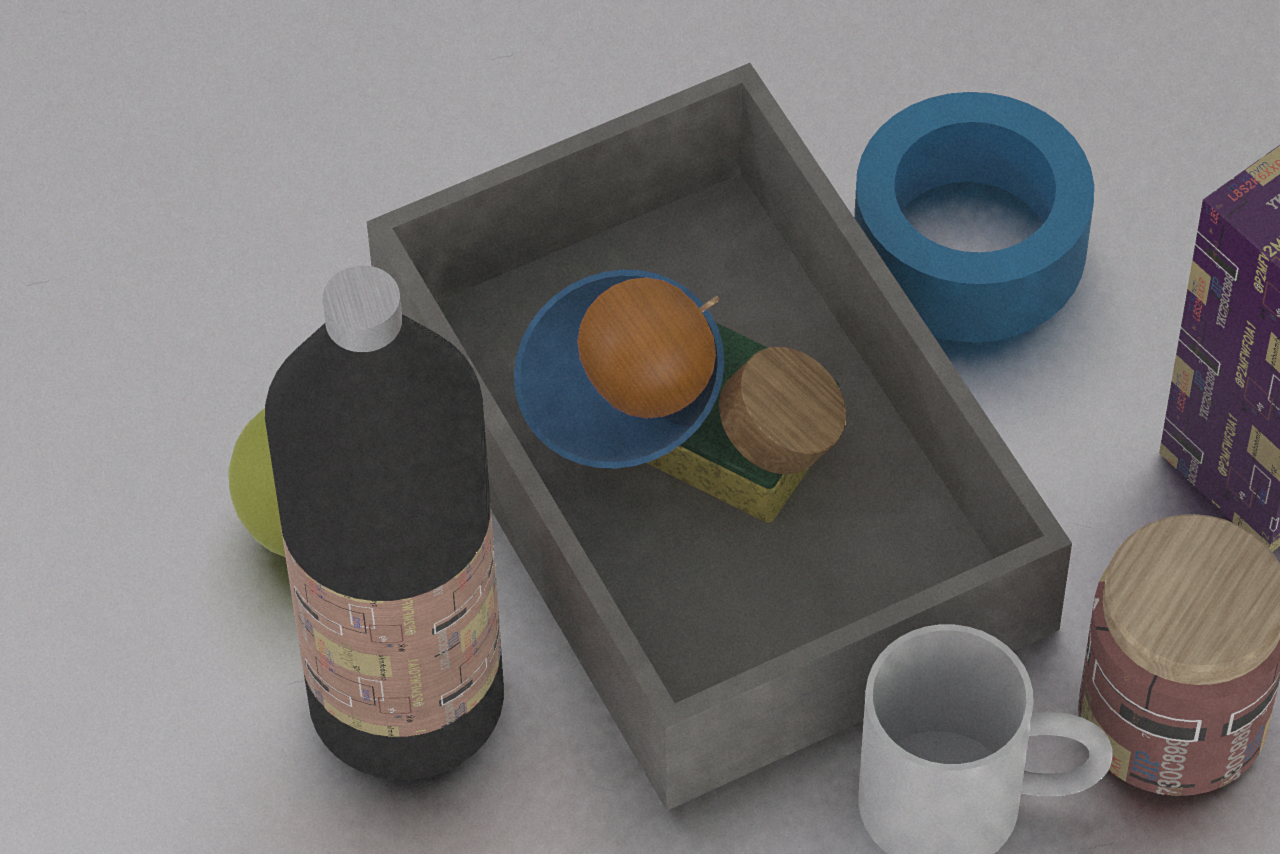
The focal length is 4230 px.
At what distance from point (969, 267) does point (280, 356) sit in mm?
327

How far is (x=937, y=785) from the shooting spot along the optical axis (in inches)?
70.10

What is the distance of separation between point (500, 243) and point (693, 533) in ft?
0.57

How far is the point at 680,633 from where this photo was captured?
1.91 meters

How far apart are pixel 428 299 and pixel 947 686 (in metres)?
0.30

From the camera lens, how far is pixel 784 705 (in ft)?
6.03

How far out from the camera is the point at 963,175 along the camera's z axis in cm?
204.5

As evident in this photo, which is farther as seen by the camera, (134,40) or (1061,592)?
(134,40)

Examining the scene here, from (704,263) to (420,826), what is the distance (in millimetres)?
326

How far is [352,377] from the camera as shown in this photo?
1.65 m

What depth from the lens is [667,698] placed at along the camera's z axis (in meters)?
1.81

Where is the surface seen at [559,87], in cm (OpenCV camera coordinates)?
(-4.0, -16.7, 208.4)

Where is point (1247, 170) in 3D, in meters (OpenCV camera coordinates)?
(0.259, -0.109, 1.803)

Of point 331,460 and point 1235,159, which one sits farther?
point 1235,159

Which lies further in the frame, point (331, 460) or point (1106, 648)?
point (1106, 648)

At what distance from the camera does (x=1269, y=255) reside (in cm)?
177.9

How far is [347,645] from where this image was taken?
70.10 inches
